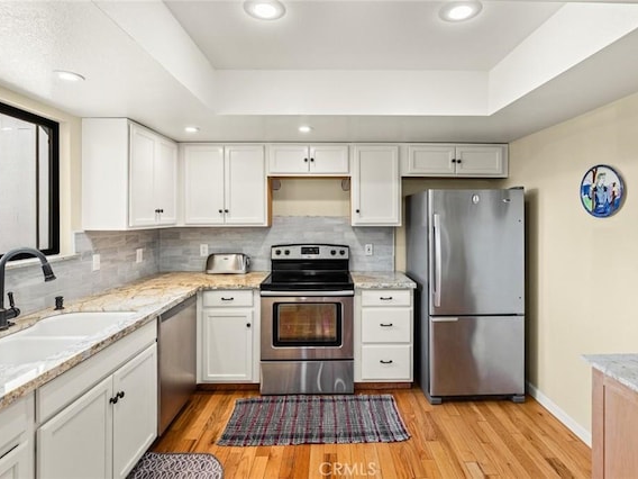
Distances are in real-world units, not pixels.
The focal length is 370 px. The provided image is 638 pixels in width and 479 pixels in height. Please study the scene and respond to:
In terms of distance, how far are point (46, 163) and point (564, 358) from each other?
370 cm

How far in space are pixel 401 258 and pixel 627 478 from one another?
244cm

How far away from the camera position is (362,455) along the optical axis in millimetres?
2249

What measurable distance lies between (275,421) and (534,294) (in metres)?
2.22

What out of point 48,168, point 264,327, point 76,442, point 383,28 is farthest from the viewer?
point 264,327

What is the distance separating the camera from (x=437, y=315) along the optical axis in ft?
9.35

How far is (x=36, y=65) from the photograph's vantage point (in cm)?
171

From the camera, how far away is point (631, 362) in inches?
58.7

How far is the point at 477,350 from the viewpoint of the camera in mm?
2851

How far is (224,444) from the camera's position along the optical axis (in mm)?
2394

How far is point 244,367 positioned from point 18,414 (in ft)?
6.35

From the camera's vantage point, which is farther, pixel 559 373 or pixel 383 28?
pixel 559 373

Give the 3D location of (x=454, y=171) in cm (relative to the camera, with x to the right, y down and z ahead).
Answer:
(122, -61, 329)

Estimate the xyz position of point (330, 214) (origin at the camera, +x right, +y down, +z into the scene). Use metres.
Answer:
(0.12, -0.25, 3.67)

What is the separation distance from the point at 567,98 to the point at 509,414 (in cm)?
219

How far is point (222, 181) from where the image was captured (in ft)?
11.1

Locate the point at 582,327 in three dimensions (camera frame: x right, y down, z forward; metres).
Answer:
(1.74, 0.58, 2.39)

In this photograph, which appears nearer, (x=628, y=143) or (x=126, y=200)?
(x=628, y=143)

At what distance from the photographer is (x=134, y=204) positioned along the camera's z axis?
267 cm

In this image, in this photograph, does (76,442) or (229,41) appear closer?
(76,442)

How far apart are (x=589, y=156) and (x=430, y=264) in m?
1.24

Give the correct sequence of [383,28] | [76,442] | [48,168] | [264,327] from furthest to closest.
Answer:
[264,327]
[48,168]
[383,28]
[76,442]

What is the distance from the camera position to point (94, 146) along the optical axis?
2.57 m
